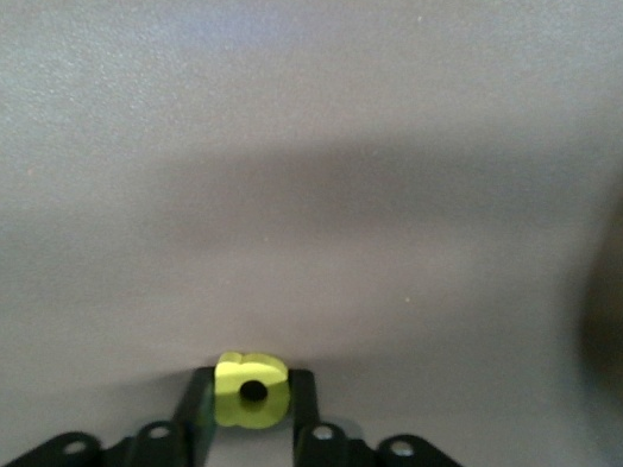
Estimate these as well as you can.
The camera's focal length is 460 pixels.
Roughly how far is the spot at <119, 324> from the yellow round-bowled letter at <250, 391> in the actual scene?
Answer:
4.9 cm.
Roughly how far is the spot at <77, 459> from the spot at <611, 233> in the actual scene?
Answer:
16.8 cm.
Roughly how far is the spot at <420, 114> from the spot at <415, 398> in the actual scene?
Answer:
9.6 cm.
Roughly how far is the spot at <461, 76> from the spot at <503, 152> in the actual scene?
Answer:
2.7 cm.
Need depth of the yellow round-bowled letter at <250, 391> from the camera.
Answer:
15.6 cm.
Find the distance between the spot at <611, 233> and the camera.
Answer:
15.3 cm.
